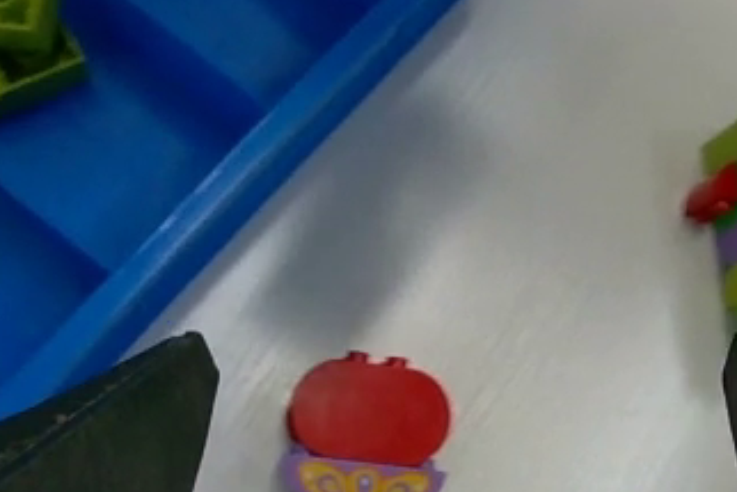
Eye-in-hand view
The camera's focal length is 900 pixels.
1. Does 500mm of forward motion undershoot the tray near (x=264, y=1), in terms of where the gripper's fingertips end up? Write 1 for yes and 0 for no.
0
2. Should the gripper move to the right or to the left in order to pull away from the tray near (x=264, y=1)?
Right.
